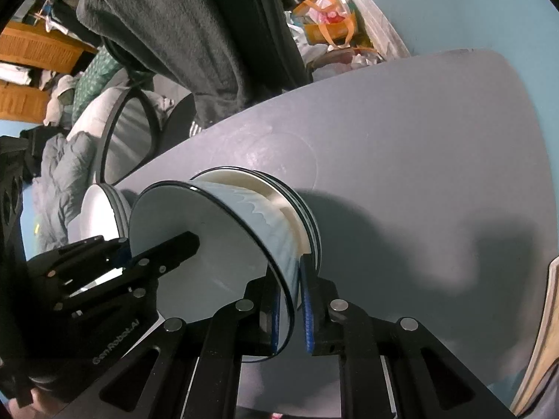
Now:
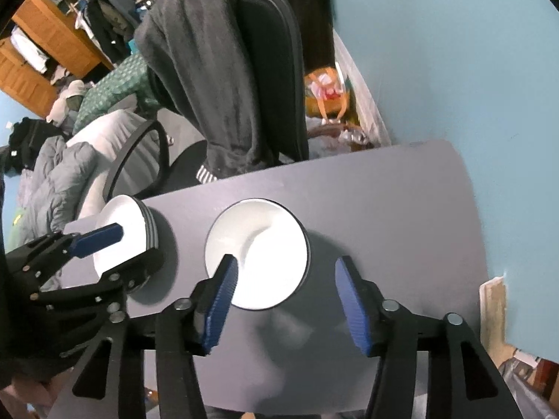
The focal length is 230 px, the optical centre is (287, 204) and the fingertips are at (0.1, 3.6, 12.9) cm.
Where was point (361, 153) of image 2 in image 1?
[375, 68]
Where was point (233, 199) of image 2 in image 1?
[209, 159]
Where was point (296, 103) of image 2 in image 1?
[270, 22]
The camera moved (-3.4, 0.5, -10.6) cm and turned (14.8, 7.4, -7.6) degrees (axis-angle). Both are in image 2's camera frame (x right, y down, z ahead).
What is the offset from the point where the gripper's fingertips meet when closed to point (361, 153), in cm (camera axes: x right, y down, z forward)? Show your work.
In image 1: (375, 68)
Lens distortion: too large to triangulate
Depth by eye ≈ 31.8 cm
Right of the camera ≈ 10.8 cm
Down from the camera ≈ -7.5 cm
Offset = (right, down, depth) - fingertips = (10.8, -7.5, 31.8) - (0.1, 3.6, 12.9) = (10.7, -11.1, 18.9) cm
Between the fingers? no
